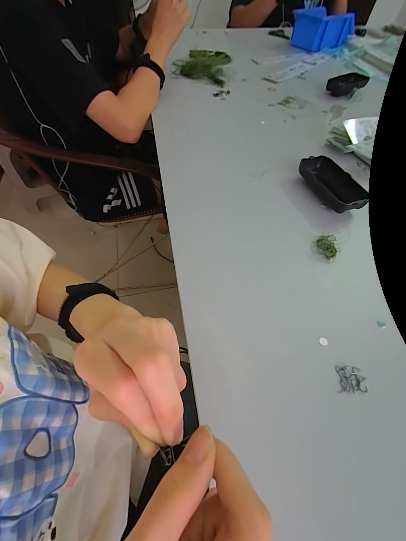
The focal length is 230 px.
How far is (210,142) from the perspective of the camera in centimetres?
47.4

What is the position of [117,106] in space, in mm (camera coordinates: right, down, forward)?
(-166, -318, 442)

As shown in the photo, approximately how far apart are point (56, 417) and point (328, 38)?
112.5cm

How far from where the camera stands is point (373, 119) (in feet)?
1.315

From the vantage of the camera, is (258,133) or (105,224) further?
(105,224)

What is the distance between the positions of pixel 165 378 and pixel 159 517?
4.9 centimetres

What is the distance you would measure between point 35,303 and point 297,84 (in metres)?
0.755

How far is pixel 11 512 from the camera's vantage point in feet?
0.511

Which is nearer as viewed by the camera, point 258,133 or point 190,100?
point 258,133

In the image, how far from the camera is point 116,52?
28.84 inches

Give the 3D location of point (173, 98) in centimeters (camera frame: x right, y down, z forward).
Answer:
(-6.9, -39.6, 52.2)

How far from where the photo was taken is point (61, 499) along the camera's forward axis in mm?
203

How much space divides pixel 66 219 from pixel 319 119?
143.5cm

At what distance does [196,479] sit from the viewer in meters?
0.094

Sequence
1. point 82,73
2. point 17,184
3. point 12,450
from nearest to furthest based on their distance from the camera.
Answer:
point 12,450 → point 82,73 → point 17,184

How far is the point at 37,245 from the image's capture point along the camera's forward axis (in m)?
0.277

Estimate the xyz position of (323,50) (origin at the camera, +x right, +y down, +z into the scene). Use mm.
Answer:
(372, -681, 704)

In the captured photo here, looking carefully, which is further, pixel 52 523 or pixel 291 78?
pixel 291 78

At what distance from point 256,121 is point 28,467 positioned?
0.604 metres

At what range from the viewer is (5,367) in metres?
0.171

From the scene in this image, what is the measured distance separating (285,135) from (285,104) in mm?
126

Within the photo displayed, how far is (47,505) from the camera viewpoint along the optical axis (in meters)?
0.187

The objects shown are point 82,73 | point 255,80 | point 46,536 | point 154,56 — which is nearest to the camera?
point 46,536
